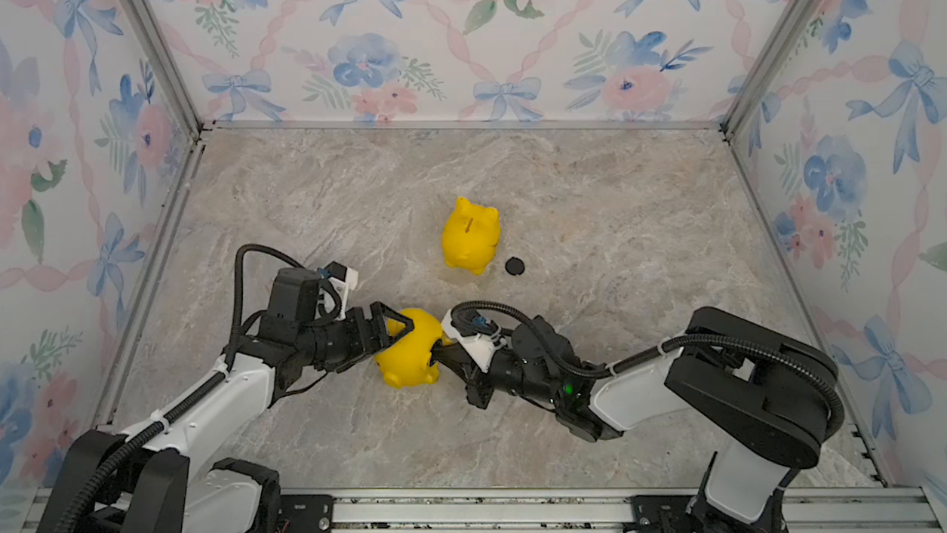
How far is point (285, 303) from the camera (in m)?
0.696
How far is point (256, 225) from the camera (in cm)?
107.2
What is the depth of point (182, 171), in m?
1.212
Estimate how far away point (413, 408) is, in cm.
85.8
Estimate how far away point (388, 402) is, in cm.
86.6
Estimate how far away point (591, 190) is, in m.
1.130
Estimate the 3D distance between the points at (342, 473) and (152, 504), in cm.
43.0
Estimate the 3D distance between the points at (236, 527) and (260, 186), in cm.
65.2
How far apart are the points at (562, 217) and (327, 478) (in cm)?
60.9
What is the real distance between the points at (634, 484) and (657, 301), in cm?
30.3
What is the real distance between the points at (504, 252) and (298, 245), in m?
0.381
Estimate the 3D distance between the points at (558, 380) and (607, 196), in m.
0.513
